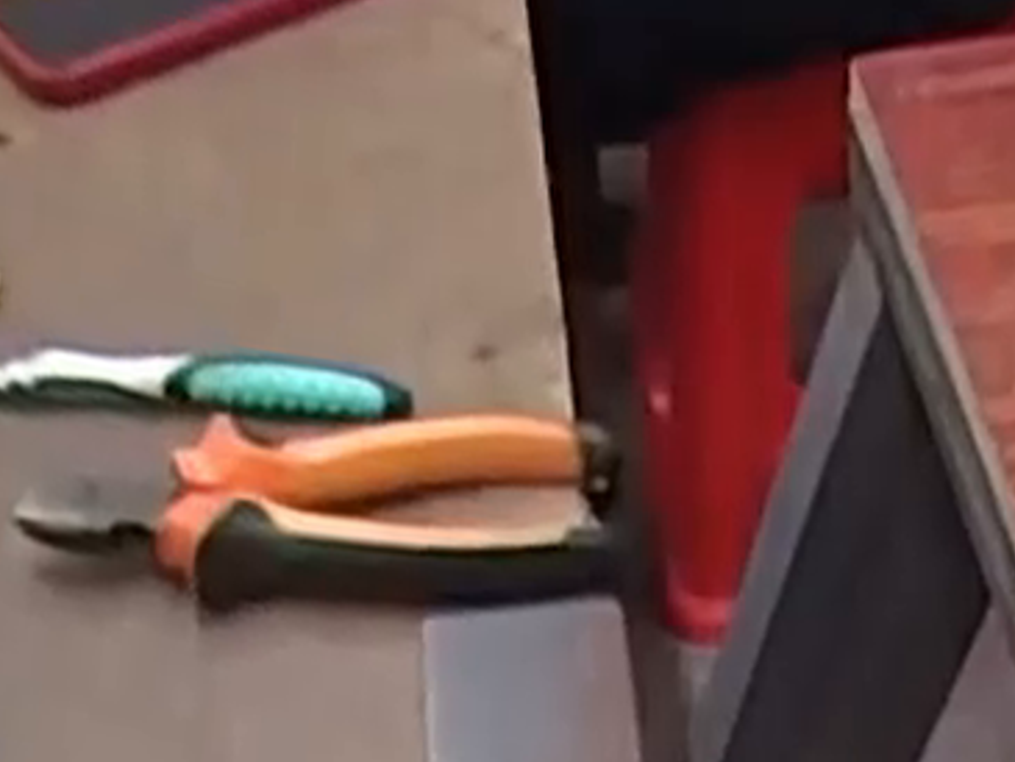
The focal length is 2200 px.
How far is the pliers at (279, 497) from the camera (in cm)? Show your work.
Edge pixels: (11, 516), (608, 508)
Actual size across the line of sight ~ 15.5 cm
Size in pixels = sqrt((608 - 11)**2 + (516 - 508)**2) = 597 px
Distance from the camera = focal length * actual size / size in pixels = 2200 * 15.5 / 597 = 57.1 cm
